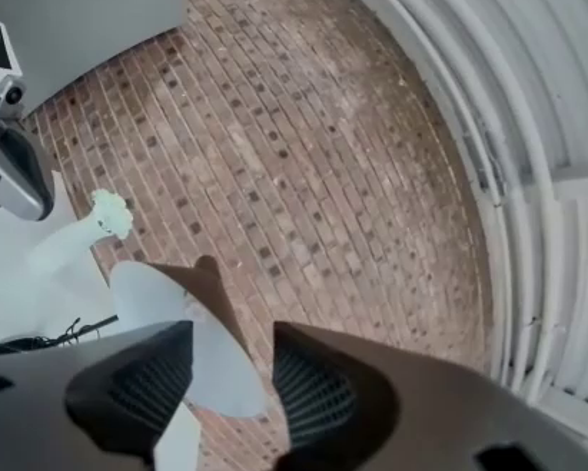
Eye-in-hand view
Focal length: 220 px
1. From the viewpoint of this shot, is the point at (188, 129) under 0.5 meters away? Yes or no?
no
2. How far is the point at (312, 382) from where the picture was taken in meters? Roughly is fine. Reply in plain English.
The point at (312, 382) has a depth from the camera of 0.08 meters.
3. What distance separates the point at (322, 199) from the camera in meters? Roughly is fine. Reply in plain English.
Measured from the camera, the point at (322, 199) is 0.84 meters away.
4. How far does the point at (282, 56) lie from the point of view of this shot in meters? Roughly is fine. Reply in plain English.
The camera is separated from the point at (282, 56) by 0.75 meters.
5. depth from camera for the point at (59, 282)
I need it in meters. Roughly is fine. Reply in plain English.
From the lens, the point at (59, 282) is about 0.37 meters away.
